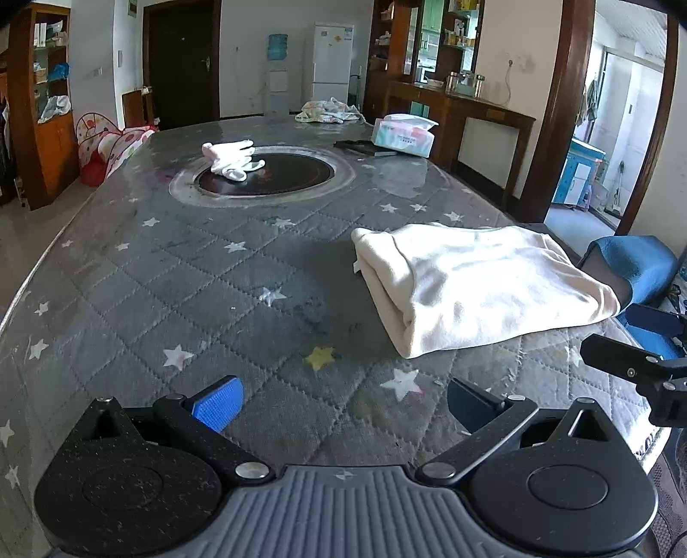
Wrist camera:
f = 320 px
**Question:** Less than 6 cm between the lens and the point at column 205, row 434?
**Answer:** nope

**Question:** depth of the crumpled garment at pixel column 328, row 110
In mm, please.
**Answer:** About 882 mm.

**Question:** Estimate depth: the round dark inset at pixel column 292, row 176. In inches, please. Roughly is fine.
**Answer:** Somewhere near 19 in.

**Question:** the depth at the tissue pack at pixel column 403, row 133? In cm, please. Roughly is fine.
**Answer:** About 59 cm from the camera.

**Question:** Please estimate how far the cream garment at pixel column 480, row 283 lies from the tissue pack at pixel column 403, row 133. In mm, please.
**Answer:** ~467 mm

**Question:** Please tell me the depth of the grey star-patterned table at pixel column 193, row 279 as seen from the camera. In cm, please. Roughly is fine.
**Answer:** About 27 cm from the camera.

